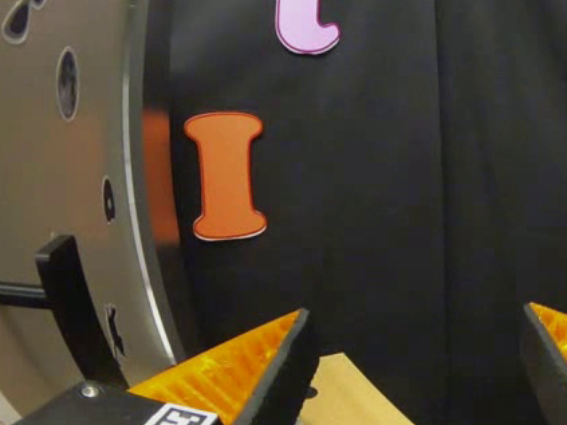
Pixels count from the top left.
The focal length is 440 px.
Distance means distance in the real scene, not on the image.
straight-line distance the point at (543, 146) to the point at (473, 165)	9.7 cm.
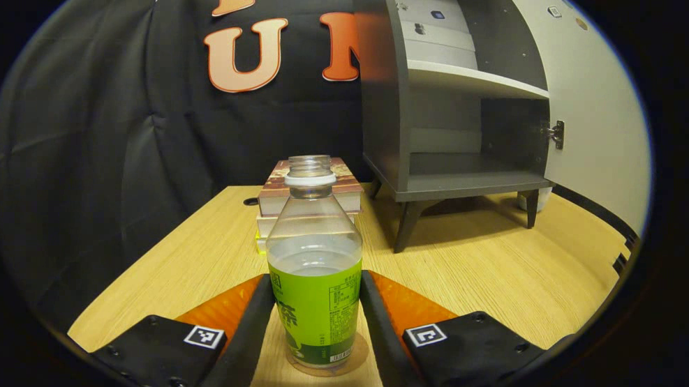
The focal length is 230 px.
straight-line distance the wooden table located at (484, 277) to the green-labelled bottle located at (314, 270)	32.6 cm.
